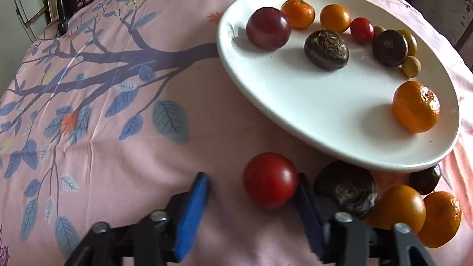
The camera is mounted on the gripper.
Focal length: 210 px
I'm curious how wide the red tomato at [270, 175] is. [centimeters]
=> 2.8 centimeters.
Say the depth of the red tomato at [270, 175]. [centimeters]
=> 10.2 centimeters.
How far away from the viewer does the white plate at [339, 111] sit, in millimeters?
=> 151 millimeters.
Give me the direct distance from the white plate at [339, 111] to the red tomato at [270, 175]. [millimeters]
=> 85 millimeters.
